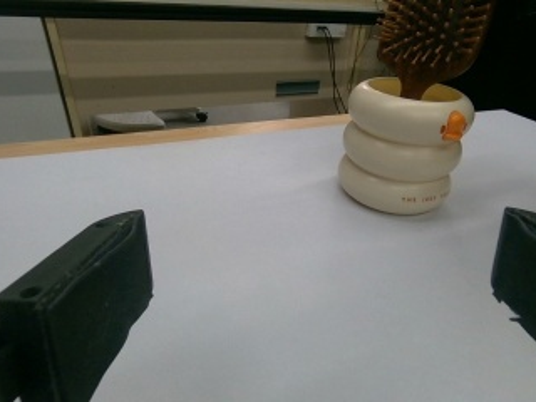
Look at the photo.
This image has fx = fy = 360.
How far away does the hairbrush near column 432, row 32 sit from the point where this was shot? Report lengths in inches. 10.9 in
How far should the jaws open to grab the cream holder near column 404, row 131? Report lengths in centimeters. 9.6 cm
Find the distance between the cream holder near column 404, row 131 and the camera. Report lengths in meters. 0.277 m
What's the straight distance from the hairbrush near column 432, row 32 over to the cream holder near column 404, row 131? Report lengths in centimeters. 8.0 cm
